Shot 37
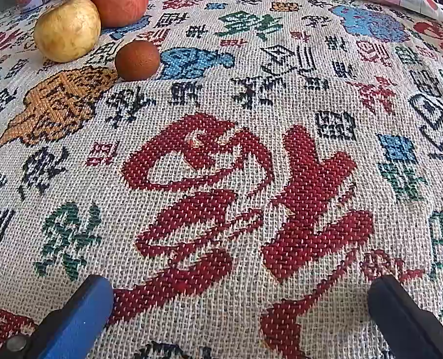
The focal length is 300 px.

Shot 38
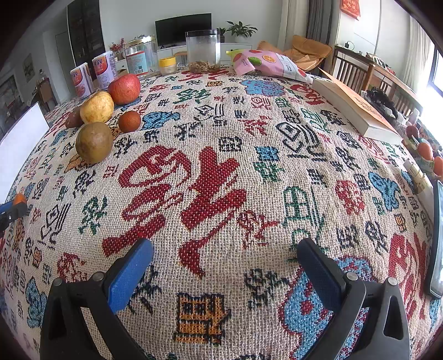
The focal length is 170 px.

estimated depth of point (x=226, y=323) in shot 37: 100 millimeters
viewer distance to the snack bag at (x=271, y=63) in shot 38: 291 millimeters
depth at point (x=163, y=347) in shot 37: 95 millimeters
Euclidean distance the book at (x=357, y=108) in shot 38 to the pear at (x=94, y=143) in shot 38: 379 millimeters
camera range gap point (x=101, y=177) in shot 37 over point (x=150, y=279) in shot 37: 33 millimeters
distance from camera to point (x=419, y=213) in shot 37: 120 millimeters
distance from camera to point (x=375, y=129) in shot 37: 157 millimeters
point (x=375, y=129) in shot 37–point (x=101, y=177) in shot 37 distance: 152 millimeters
